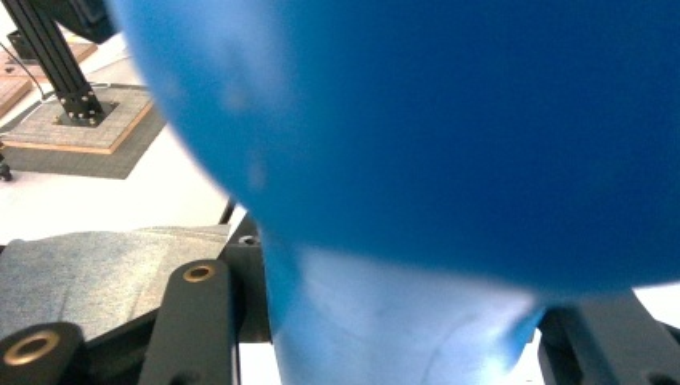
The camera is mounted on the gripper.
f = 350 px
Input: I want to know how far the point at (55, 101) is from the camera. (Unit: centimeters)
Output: It's about 133.4 cm away.
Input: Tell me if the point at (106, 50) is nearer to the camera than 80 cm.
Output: No.
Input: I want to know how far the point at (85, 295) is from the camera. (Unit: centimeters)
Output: That's 29.1 cm.
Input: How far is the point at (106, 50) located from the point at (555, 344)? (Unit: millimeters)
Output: About 2118 mm apart.
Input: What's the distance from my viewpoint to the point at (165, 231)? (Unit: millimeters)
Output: I'd estimate 361 mm.
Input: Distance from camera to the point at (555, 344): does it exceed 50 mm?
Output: Yes.
